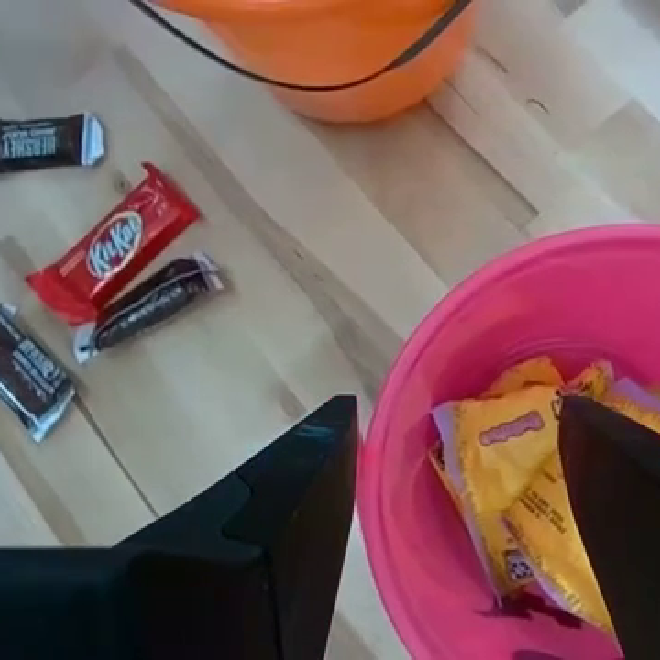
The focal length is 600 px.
Prompt: Which way, right or left, should the pink bucket @ column 659, row 299 be shifted to be centred horizontally in the image?
Response: left

Prompt: Does moving the gripper forward 200 millimetres result in the fingertips passing the orange bucket @ column 352, row 57?
Response: yes

Prompt: If the dark brown chocolate bar @ column 6, row 356 were picked up and set down at the pink bucket @ column 659, row 299, which way would it have moved across the image: left or right?
Response: right

Prompt: I'm trying to figure out the layout here. Is the orange bucket @ column 352, row 57 on the left or the right of the pink bucket @ column 659, row 299 in the photo?
Response: left

Prompt: Is the dark brown chocolate bar @ column 6, row 356 positioned nearer to the camera than the pink bucket @ column 659, row 299, or farther away from it? Answer with closer or farther.
Response: farther

Prompt: As seen in this image, should the gripper go up or down to move toward the orange bucket @ column 352, row 57?
Response: up

